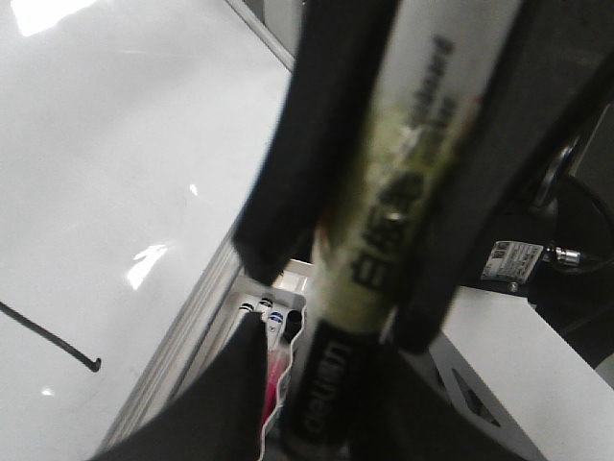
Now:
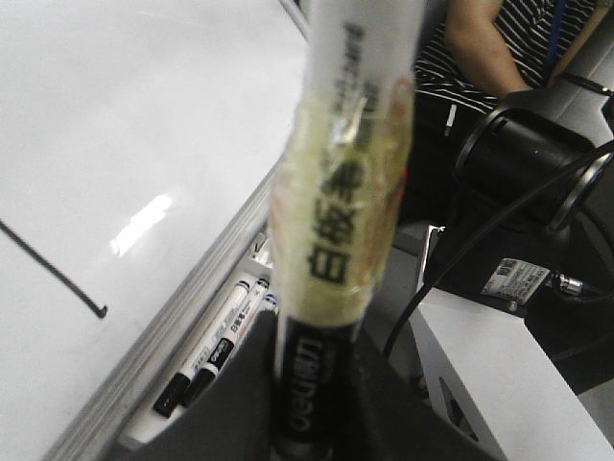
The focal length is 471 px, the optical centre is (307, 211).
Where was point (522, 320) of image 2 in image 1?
[525, 299]
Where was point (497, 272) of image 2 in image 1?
[492, 256]
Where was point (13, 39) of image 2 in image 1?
out of view
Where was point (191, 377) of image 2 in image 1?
hidden
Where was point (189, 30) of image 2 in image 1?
[149, 66]
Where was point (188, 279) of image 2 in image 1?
[180, 316]
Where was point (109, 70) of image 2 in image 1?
[73, 121]
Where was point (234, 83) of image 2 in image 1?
[203, 110]
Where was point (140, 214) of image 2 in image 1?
[122, 260]
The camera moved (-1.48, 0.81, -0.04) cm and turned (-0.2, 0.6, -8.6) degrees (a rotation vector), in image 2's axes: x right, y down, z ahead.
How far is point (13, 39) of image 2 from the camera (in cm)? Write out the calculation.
Same point in image 1: out of view, so can't triangulate
Depth by eye: about 23.2 cm
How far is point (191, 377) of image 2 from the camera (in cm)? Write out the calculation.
Same point in image 1: hidden, so can't triangulate
Depth by eye: about 38.7 cm
